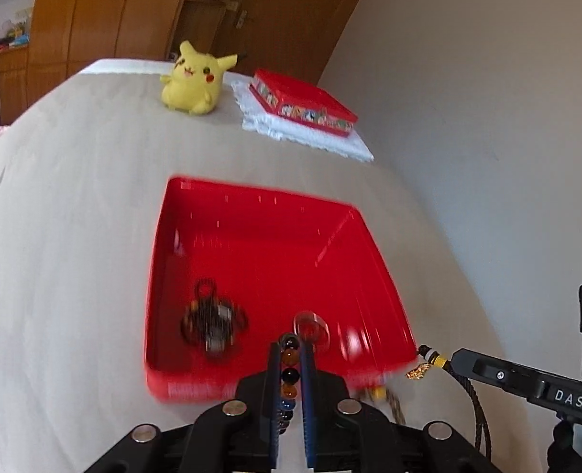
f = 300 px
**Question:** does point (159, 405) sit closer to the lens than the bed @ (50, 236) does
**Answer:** yes

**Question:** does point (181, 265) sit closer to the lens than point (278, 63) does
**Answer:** yes

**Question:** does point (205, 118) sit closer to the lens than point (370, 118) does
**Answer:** yes

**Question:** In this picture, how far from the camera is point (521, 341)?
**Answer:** 76.7 cm.

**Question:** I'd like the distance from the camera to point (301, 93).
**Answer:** Approximately 79.2 cm.

